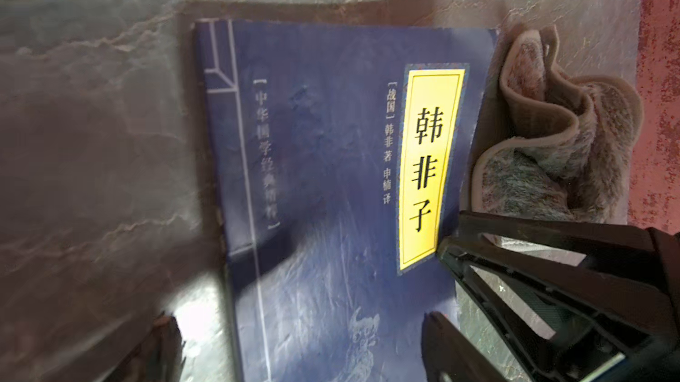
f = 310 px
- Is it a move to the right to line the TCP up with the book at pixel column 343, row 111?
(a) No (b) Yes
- b
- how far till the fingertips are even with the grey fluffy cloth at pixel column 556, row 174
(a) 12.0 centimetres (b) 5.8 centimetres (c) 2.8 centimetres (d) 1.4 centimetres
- a
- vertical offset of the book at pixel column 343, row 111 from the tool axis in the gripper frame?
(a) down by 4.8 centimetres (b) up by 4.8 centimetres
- b
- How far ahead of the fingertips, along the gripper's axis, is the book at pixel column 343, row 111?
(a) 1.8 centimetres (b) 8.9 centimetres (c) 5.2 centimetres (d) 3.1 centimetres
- c
